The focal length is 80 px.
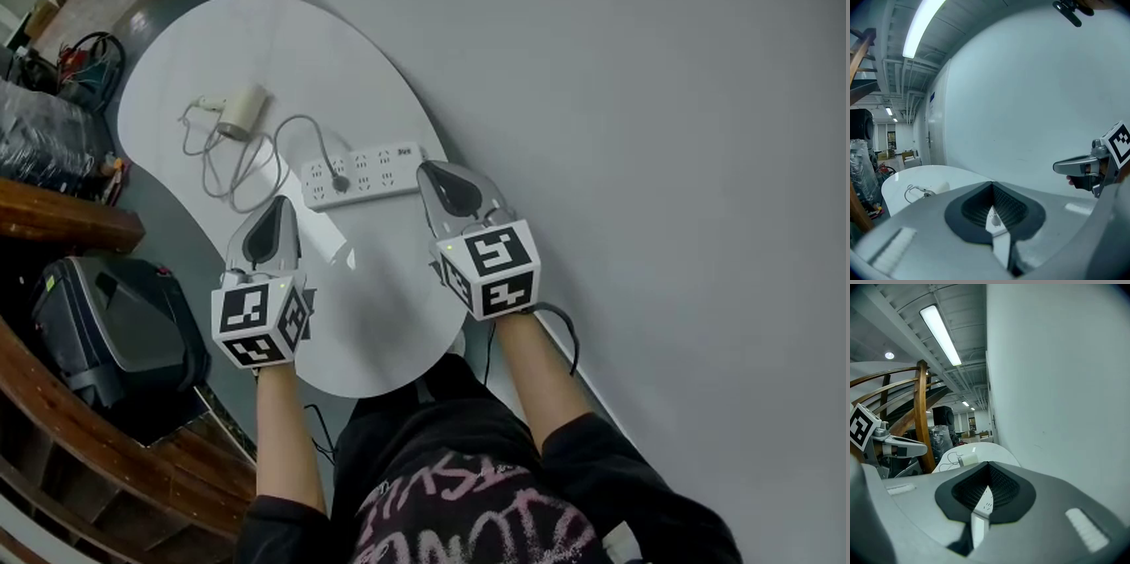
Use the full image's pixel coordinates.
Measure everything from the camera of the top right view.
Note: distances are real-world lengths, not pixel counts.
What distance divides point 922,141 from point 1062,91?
286.6 centimetres

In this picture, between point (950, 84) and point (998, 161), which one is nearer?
point (998, 161)

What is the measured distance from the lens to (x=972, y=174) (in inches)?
21.77

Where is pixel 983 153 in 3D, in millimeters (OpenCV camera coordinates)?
(-40, 86, 523)

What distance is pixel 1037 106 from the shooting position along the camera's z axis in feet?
1.037

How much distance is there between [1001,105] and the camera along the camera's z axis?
42.3 centimetres

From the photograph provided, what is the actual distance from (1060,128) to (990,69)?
52.6 centimetres

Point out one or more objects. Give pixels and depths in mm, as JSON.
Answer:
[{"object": "dryer", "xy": [933, 189], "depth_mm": 273}]

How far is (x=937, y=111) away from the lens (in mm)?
1023

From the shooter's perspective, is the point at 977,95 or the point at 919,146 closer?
the point at 977,95

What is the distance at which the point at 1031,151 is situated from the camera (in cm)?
34.6

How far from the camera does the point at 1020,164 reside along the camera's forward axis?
38.1 cm

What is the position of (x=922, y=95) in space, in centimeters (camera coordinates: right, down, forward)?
(-174.6, -115.9, 162.6)

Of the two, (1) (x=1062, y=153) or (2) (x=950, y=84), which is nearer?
(1) (x=1062, y=153)

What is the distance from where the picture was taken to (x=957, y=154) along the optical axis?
72.4 cm

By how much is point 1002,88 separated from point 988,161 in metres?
0.434

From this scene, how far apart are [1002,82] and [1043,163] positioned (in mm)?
462

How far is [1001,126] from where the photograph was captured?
17.11 inches
